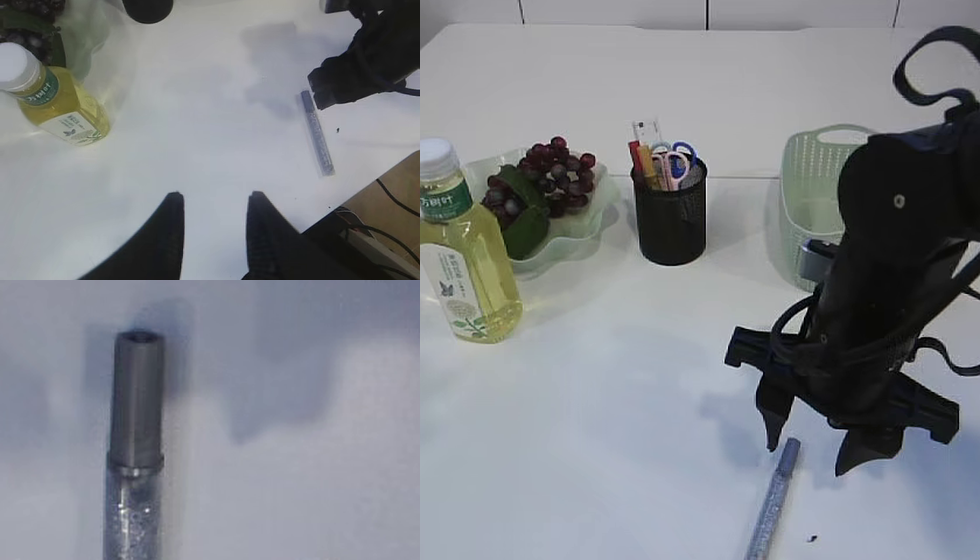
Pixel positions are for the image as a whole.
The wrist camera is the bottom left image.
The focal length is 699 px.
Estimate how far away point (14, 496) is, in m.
0.185
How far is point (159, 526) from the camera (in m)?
0.178
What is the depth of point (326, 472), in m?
0.173
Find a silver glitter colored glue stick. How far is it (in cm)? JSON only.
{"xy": [133, 550], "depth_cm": 17.5}
